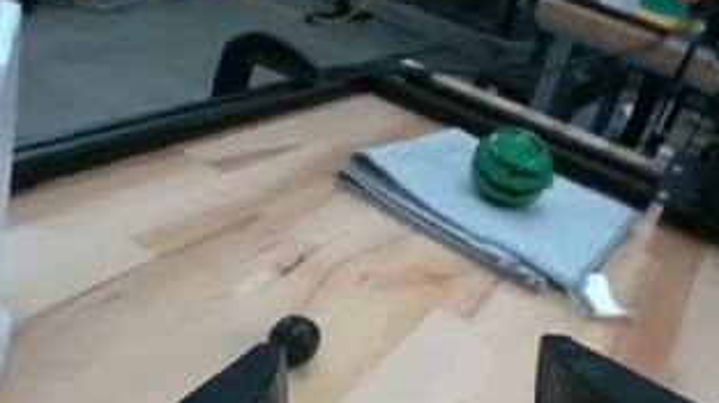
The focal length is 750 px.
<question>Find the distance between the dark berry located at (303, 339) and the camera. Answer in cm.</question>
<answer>34.5 cm</answer>
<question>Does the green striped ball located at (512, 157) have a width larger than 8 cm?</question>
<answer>No</answer>
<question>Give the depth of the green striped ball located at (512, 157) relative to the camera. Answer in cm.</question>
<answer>55.2 cm</answer>
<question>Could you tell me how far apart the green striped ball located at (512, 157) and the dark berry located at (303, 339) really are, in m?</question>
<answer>0.274 m</answer>
